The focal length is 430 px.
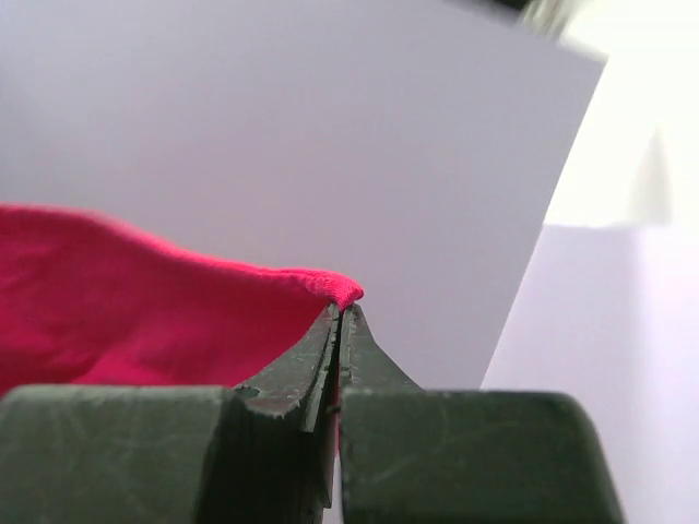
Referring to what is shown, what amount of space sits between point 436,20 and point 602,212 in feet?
1.554

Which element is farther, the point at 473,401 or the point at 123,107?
the point at 123,107

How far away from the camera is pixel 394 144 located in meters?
0.823

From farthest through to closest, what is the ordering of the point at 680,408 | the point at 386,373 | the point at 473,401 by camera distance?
1. the point at 680,408
2. the point at 386,373
3. the point at 473,401

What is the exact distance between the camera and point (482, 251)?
0.845 m

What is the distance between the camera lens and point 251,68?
810 millimetres

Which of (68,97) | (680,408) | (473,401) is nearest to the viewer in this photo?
(473,401)

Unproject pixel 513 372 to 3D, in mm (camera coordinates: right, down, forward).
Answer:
(285, 207, 785)

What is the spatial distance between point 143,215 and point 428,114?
583mm

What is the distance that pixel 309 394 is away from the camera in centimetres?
7.6

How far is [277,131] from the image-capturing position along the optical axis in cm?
82.0

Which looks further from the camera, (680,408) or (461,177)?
(461,177)

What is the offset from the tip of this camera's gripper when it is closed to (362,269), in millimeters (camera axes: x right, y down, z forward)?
(13, 0, 695)

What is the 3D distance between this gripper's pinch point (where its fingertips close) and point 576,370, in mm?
607

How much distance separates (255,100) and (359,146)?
21.7 cm

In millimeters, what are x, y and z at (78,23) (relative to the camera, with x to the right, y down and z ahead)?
(-523, -441, 794)

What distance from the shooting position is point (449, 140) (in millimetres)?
822

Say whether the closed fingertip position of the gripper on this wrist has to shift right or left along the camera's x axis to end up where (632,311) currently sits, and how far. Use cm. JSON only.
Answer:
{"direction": "right", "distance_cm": 37.8}

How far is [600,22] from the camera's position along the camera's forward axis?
111.3 centimetres

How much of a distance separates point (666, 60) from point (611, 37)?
280 millimetres

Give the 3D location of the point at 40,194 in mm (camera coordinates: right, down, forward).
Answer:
(-614, -126, 822)

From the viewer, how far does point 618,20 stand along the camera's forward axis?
102.6cm

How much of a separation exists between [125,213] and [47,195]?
0.501ft

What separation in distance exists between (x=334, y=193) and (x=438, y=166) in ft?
0.677

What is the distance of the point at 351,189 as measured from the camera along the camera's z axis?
0.830 meters

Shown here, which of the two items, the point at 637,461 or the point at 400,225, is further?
the point at 400,225

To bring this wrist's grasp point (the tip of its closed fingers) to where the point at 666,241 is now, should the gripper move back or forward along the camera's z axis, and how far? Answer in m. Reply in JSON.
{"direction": "forward", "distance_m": 0.431}
